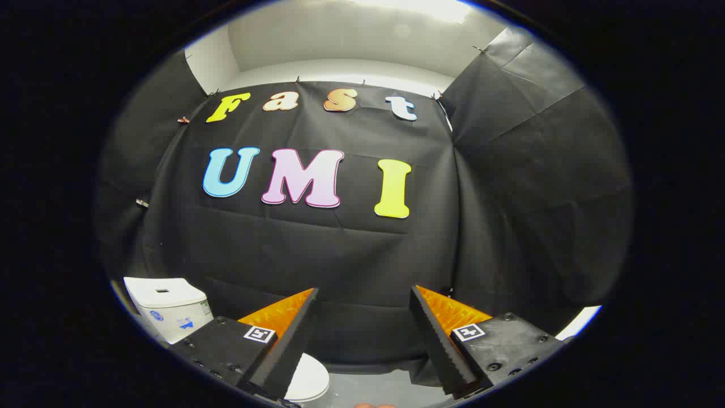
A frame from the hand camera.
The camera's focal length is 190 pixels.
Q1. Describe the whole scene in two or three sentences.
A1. A fisheye view shows a small space lined with dark cloth, with colourful cut-out letters fixed to the cloth in two rows. Pale walls and a bright light are visible above the cloth. Two black and orange gripper fingers reach in from the bottom, near some white bathroom fixtures.

Q2. What distance is the black cloth wall at <351, 255> from the camera at? Reply in plain English.
A2. 710 millimeters, roughly.

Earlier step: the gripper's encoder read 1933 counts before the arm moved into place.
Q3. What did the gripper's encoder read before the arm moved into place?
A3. It read 1933 counts.

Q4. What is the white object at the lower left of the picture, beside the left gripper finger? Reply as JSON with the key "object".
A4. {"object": "toilet"}

Q5. depth from camera for the point at <444, 274>
Reply in plain English.
A5. It's 770 millimeters away.

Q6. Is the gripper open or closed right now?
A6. The gripper is open.

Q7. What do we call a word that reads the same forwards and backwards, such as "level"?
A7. It is called a palindrome.

Q8. What's the depth of the point at <257, 250> in this frame? Reply in plain English.
A8. Estimated at 647 millimeters.

